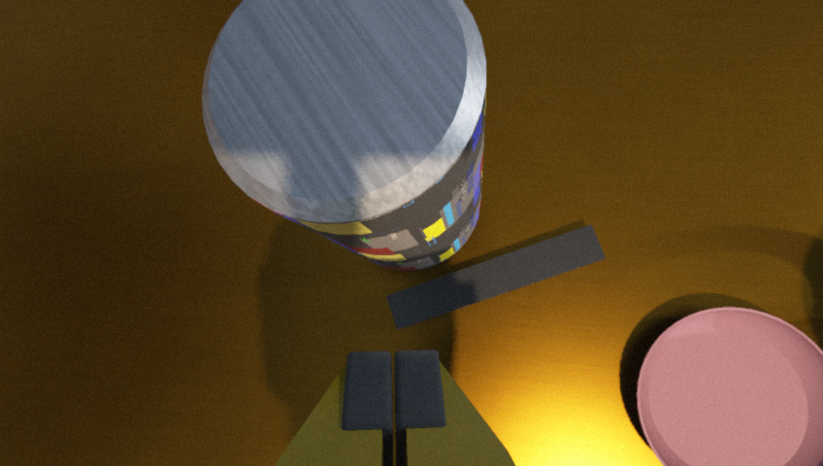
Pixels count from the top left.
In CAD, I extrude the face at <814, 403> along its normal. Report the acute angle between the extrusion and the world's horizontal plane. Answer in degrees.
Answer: 47
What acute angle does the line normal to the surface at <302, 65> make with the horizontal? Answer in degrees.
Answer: 90
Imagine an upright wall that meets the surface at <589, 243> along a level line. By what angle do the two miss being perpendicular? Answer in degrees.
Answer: 0
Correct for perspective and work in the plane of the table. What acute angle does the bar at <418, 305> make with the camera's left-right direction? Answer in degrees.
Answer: 19
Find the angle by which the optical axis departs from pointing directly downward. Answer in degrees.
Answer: 12
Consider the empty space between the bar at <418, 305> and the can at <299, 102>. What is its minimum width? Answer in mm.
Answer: 6
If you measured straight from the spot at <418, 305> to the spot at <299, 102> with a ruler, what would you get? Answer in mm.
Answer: 122
